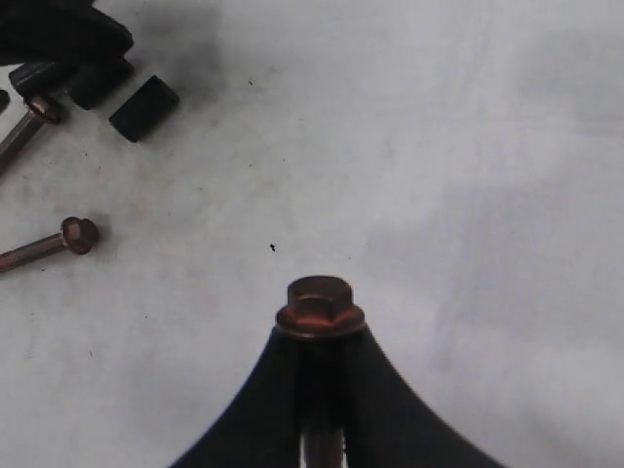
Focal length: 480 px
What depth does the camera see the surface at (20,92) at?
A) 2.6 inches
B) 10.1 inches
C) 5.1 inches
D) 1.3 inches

B) 10.1 inches

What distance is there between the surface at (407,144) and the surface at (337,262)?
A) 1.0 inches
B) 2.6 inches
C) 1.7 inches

B) 2.6 inches

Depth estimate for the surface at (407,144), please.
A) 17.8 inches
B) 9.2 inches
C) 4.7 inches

B) 9.2 inches

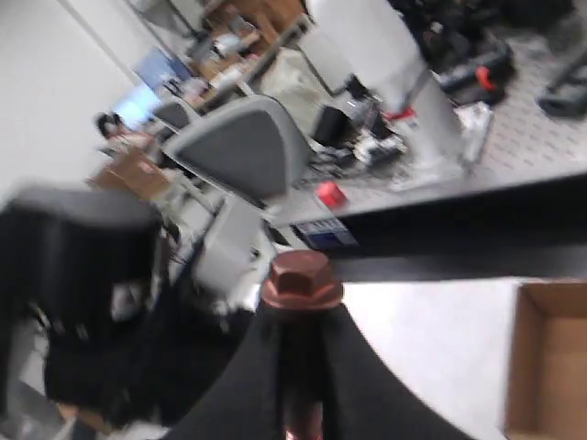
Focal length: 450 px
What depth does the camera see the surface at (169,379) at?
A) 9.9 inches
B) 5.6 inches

A) 9.9 inches

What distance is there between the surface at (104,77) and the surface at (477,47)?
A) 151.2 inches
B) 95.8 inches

A) 151.2 inches

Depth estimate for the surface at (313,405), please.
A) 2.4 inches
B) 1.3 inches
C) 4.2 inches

C) 4.2 inches

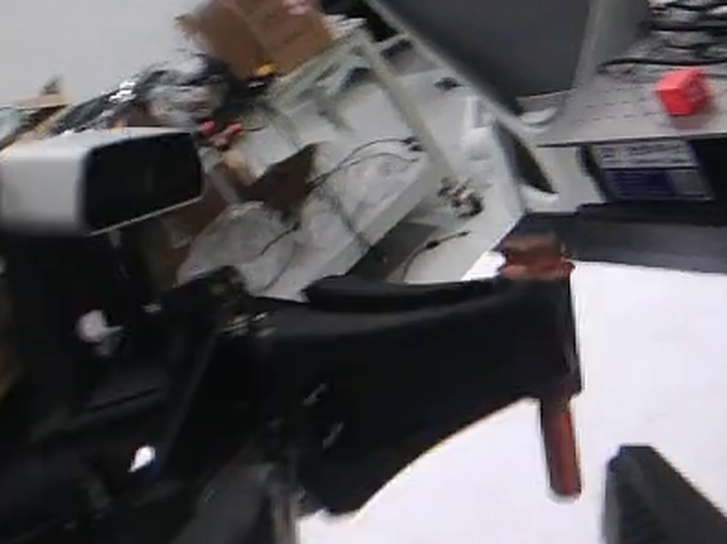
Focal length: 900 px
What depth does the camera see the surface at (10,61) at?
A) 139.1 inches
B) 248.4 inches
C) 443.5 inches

A) 139.1 inches

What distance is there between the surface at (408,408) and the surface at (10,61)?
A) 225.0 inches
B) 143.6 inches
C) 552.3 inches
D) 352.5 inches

B) 143.6 inches

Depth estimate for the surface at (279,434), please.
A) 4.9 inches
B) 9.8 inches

B) 9.8 inches

